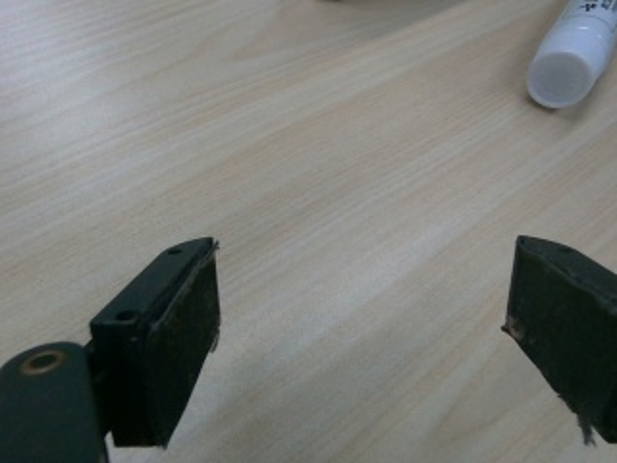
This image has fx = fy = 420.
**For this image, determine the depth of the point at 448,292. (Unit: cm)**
13.8 centimeters, roughly.

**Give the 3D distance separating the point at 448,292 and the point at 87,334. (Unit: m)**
It comes to 0.114 meters.

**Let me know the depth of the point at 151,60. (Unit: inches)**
I'd say 7.9 inches.

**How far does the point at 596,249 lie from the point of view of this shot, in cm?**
Roughly 14.7 centimeters from the viewpoint.

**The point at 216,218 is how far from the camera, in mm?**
Around 152 millimeters.

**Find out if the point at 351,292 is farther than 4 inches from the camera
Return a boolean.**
True

